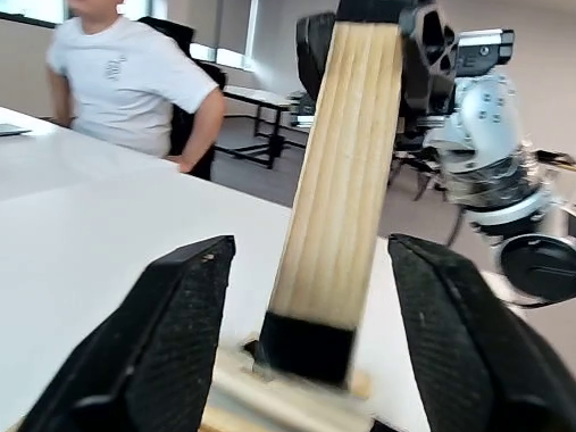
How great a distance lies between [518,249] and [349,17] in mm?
272

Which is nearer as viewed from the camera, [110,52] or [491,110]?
[491,110]

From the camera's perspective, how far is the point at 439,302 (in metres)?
0.065

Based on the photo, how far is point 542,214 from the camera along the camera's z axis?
0.968ft

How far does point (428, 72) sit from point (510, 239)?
0.771ft

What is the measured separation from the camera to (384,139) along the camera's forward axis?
5.07 inches

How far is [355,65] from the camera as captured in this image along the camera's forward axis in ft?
0.461

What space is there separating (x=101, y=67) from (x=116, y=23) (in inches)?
5.59

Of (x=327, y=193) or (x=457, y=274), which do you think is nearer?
(x=457, y=274)

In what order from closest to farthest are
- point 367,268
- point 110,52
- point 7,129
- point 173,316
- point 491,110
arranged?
point 173,316 → point 367,268 → point 491,110 → point 7,129 → point 110,52

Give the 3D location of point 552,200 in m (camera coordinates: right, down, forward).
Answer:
(0.230, -0.013, 0.291)

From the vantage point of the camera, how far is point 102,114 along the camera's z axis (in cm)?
119.6

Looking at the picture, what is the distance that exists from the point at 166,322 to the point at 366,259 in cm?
7.2

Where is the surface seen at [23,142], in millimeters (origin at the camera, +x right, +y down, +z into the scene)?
(-602, -167, 819)

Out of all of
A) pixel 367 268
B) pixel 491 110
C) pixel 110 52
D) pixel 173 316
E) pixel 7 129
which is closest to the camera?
pixel 173 316

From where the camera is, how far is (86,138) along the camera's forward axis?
0.941 meters

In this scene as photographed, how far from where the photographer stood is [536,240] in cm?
30.1

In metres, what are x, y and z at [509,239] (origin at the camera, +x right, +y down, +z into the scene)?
(0.205, 0.022, 0.311)

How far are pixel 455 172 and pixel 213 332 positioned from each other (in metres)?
0.264

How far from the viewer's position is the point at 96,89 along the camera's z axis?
116.1 centimetres

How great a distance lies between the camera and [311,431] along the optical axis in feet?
0.908

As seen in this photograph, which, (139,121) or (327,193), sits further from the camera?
(139,121)
